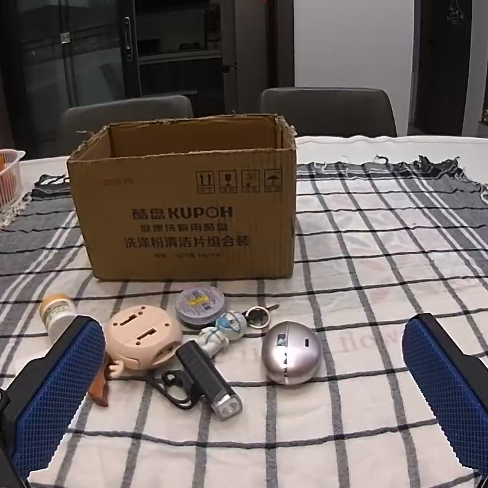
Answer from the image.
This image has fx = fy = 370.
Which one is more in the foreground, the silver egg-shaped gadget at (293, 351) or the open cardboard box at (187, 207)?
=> silver egg-shaped gadget
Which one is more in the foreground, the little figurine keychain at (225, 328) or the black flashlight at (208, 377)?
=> black flashlight
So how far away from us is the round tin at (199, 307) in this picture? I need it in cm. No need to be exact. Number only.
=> 34
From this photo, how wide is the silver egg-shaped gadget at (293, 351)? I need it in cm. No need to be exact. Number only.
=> 5
